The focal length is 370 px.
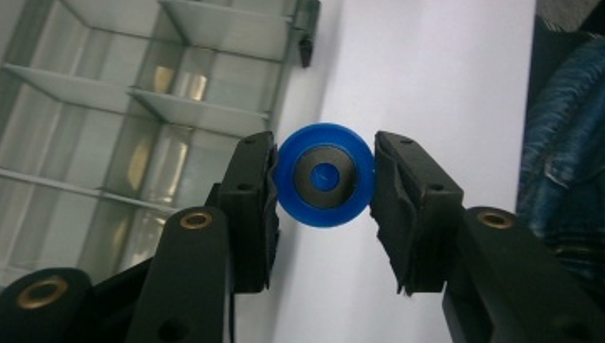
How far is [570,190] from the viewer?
0.229 m

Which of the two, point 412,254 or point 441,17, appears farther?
point 441,17

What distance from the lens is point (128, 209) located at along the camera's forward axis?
184 millimetres

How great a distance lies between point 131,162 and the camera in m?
0.180

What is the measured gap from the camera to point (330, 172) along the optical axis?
9.5 centimetres

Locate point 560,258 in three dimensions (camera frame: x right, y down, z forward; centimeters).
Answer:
(15.3, 5.1, 21.4)

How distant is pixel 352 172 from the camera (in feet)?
0.313

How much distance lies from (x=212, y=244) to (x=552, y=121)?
285 mm

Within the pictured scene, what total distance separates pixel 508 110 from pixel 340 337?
0.155 m

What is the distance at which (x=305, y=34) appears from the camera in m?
0.182

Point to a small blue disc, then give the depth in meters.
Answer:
(323,185), 0.096 meters

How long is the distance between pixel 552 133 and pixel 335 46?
6.74 inches

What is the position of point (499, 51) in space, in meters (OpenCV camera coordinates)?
(0.115, -0.070, 0.214)

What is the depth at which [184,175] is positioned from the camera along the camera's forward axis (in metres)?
0.200

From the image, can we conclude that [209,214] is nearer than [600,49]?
Yes

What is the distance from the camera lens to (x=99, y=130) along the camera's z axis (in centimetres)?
20.6

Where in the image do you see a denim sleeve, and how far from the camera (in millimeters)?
(592, 145), 236 millimeters

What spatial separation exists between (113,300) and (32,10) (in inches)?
7.34

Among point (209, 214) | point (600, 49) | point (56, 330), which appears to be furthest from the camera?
point (600, 49)
